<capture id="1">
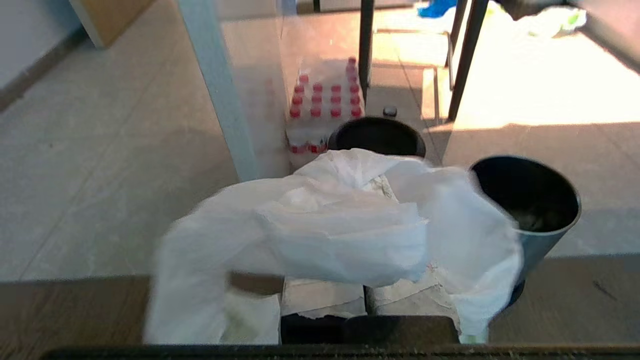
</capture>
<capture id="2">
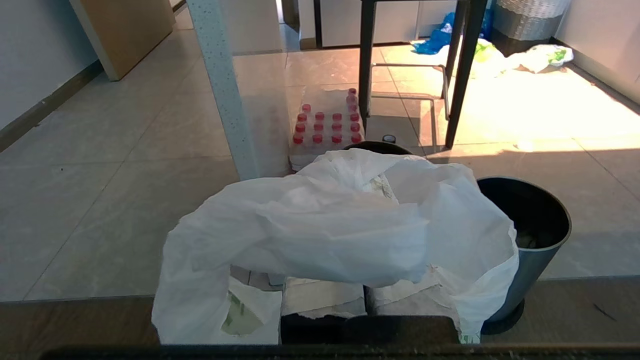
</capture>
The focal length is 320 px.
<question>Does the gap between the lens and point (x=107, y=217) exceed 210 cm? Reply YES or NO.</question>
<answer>NO</answer>
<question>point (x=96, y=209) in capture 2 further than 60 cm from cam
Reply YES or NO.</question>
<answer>YES</answer>
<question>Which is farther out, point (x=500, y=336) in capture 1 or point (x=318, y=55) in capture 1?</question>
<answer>Point (x=318, y=55) in capture 1</answer>
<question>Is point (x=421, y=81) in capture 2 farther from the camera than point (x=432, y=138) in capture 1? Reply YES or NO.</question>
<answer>YES</answer>
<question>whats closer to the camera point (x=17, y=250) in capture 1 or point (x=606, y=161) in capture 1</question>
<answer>Point (x=17, y=250) in capture 1</answer>
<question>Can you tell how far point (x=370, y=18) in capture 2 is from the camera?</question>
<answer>105.4 cm</answer>
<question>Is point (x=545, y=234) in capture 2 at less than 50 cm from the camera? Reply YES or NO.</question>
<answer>NO</answer>
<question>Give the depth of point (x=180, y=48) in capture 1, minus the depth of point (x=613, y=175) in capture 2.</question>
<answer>66.7 cm</answer>
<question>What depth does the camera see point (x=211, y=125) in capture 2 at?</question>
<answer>149.7 cm</answer>
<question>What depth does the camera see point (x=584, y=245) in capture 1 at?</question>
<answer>85.9 cm</answer>
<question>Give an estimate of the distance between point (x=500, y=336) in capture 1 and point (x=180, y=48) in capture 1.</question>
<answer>194.4 cm</answer>
